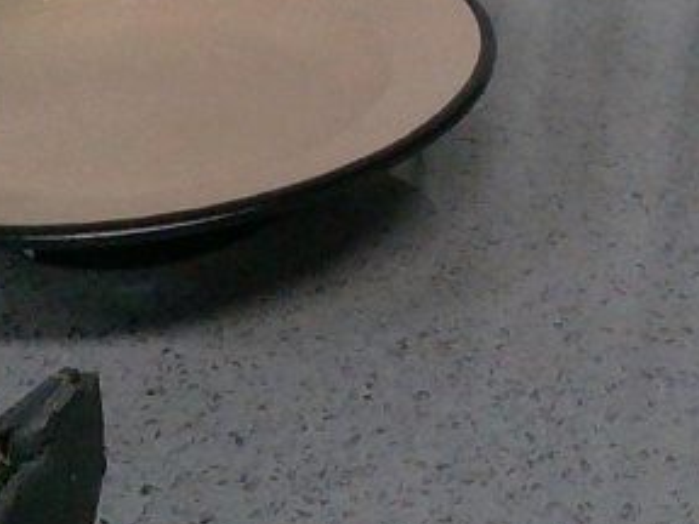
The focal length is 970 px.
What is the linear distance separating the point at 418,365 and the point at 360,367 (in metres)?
0.014

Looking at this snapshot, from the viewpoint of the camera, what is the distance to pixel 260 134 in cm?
28.9

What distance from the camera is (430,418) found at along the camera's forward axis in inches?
8.69

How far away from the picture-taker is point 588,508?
0.651 ft

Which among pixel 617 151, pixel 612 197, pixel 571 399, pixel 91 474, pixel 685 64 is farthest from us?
pixel 685 64

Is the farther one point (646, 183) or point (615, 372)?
point (646, 183)

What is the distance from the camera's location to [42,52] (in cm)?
33.8

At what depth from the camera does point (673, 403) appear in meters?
0.223

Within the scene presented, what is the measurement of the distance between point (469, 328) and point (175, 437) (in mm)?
78

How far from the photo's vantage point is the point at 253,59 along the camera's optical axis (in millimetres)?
328

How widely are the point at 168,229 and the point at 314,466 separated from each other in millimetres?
59

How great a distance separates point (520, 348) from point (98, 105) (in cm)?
15.7

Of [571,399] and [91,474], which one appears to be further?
[571,399]

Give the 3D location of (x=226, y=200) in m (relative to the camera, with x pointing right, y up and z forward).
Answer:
(-0.026, 0.013, 0.207)

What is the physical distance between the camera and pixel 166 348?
242 millimetres

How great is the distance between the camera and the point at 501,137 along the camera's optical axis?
0.332m

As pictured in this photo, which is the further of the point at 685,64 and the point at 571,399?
the point at 685,64

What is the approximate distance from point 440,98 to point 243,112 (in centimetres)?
7.6

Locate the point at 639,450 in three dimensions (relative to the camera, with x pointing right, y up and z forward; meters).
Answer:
(0.063, -0.041, 0.211)

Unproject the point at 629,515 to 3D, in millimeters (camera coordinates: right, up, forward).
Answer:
(57, -51, 196)

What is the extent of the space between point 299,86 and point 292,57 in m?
0.021

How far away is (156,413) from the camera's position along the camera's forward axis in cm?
22.3

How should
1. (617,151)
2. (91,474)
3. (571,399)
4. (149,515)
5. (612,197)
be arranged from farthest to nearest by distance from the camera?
1. (617,151)
2. (612,197)
3. (571,399)
4. (149,515)
5. (91,474)
